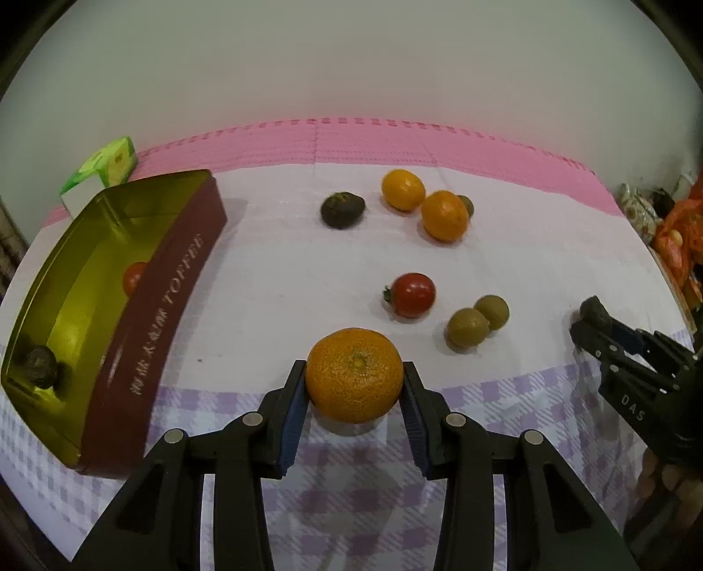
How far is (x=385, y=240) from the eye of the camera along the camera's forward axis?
20.8 centimetres

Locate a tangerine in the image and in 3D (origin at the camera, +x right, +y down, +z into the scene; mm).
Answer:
(354, 374), at (1, 28, 97)

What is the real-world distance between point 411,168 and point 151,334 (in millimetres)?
296

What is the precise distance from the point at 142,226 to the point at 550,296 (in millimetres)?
397

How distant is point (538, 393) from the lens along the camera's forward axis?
0.138 m

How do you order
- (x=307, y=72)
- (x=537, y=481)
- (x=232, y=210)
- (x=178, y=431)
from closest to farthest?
(x=537, y=481) < (x=178, y=431) < (x=232, y=210) < (x=307, y=72)

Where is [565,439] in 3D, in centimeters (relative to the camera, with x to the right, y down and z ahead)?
(13.9, 9.3, 11.7)

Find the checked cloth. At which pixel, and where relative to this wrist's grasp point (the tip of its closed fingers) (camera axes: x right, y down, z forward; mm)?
[272, 272], offset (-57, -52, 55)

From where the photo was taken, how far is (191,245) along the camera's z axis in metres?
0.166

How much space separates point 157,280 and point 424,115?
1.427 feet

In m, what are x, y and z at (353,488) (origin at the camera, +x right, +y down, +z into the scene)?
(0.000, 0.095, 0.110)

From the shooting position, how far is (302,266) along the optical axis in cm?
18.9

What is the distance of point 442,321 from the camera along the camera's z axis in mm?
168

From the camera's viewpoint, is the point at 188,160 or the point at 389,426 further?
the point at 188,160

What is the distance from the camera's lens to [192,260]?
6.69 inches

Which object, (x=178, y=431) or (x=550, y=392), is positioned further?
(x=550, y=392)

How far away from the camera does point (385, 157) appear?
0.959 ft

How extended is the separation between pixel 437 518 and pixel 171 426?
0.513 feet

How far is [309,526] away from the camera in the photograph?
9.6 centimetres
